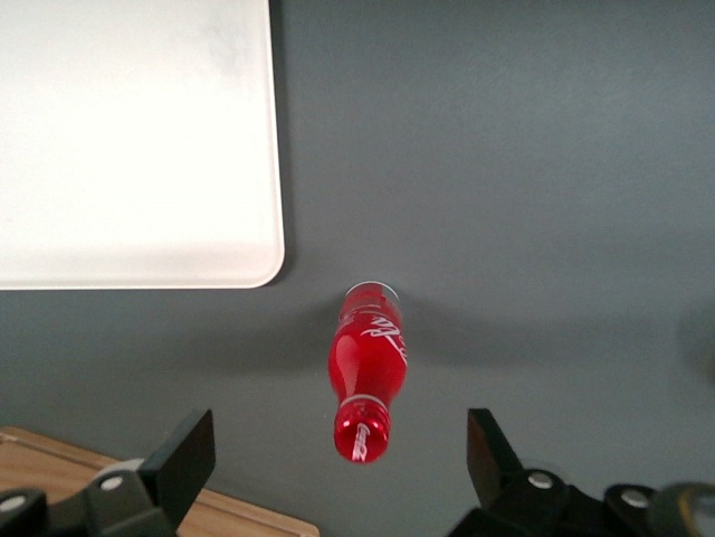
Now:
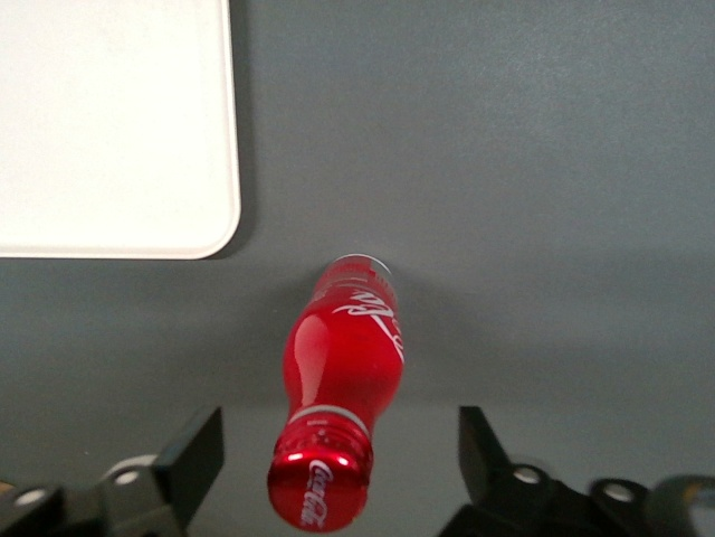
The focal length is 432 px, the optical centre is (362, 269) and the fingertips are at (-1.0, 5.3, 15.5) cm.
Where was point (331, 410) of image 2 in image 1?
[366, 397]
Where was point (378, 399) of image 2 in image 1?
[391, 391]
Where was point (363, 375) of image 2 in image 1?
[382, 376]
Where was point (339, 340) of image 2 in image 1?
[365, 353]
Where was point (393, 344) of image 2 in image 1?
[400, 354]
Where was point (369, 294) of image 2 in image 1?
[382, 319]
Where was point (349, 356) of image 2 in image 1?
[372, 364]
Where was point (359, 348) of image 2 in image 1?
[378, 359]
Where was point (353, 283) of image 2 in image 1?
[371, 310]
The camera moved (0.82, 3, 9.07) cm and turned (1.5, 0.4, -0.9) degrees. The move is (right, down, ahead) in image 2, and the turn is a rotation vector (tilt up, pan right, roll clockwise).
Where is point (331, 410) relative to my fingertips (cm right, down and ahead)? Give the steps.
Same point in image 1: (366, 397)
Lens distortion: small
With the camera's turn undone = (366, 397) rotated by (-1.5, -0.4, 0.9) degrees = (361, 409)
Disparity in x = 361 - 331 = 30 px
Pixels from centre = 361 - 362 = -1 px
Depth = (focal length * move right - pixels from centre * move ahead) / disparity = (432 * 0.82 - (-1) * 9.07) / 30 = (354.24 - (-9.07)) / 30 = 363.31 / 30 = 12.1 cm
Right of the camera = (x - centre x) * depth / focal length = (331 - 362) * 12.1 / 432 = -0.9 cm
Down from the camera = (y - centre y) * depth / focal length = (410 - 269) * 12.1 / 432 = 3.9 cm
Offset = (right, down, depth) - fingertips = (-0.9, 3.9, 12.1) - (-1.0, 5.3, 15.5) = (0.1, -1.4, -3.4) cm
Between the fingers? maybe
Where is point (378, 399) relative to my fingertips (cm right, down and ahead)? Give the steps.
Same point in image 1: (391, 391)
Lens distortion: small
With the camera's turn undone = (391, 391) rotated by (-1.5, -0.4, 0.9) degrees = (386, 404)
Disparity in x = 386 - 378 = 8 px, too small to triangulate
Depth ~ 15.0 cm
Right of the camera = (x - centre x) * depth / focal length = (378 - 362) * 15.0 / 432 = 0.6 cm
Down from the camera = (y - centre y) * depth / focal length = (399 - 269) * 15.0 / 432 = 4.5 cm
Offset = (right, down, depth) - fingertips = (0.6, 4.5, 15.0) - (-1.0, 5.3, 15.5) = (1.6, -0.8, -0.5) cm
Between the fingers? yes
